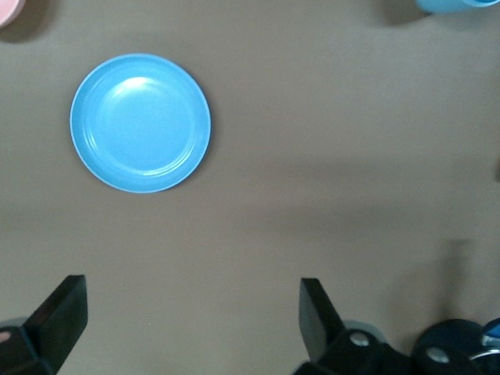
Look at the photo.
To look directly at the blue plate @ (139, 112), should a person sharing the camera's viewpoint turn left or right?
left
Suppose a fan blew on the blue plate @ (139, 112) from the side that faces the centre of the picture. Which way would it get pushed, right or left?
left
